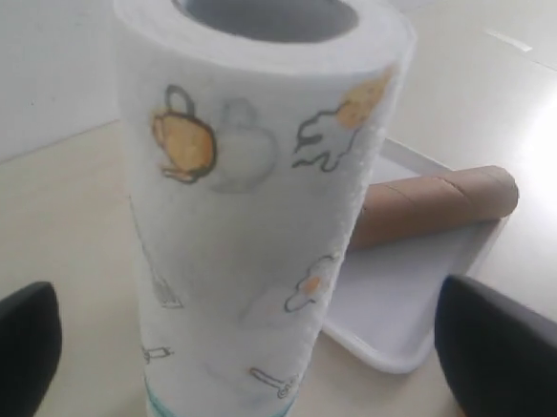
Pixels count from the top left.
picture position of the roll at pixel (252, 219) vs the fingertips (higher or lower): Higher.
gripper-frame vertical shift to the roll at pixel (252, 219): Up by 1.1 inches.
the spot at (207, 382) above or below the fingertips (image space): Below.
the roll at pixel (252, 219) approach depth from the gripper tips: 0.4 inches.
